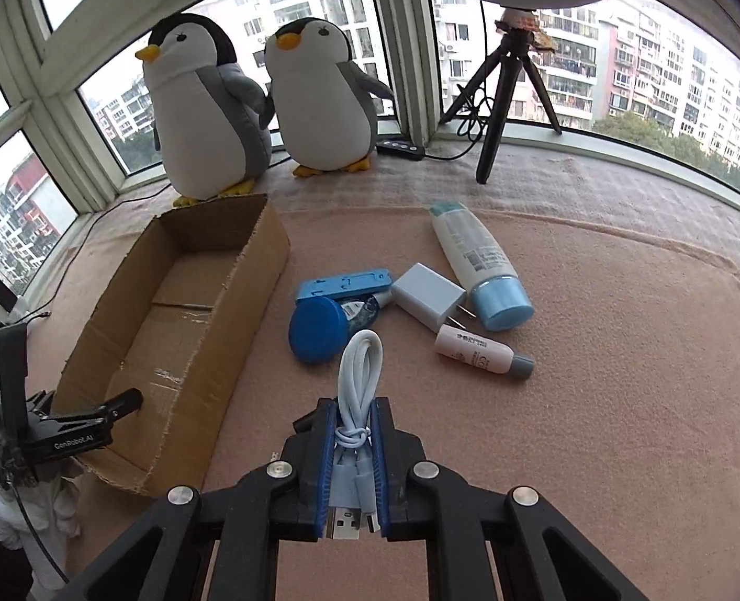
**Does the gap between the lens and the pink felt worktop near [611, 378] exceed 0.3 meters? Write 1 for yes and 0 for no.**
0

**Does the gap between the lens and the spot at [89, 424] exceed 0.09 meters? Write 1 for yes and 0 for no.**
1

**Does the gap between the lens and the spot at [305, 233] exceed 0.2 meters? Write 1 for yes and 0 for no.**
1

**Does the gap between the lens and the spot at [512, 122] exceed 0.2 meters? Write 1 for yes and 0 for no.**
1

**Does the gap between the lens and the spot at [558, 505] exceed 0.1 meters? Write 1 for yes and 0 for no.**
1

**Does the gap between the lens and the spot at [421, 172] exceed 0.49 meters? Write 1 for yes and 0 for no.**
0

